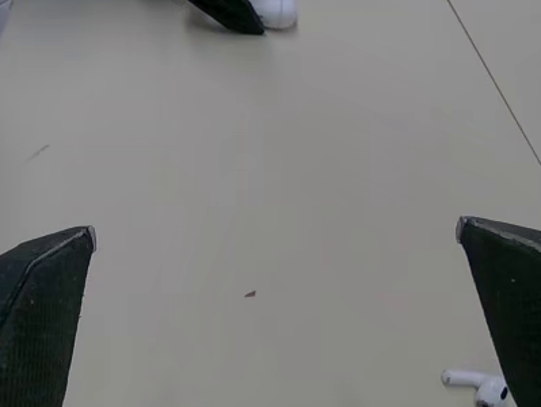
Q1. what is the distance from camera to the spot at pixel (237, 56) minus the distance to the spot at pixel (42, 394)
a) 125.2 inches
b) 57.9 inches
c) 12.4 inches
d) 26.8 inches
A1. c

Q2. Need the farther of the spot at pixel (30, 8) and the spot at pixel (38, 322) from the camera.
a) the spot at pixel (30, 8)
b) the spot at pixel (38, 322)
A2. a

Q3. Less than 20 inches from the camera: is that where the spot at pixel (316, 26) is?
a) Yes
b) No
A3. a

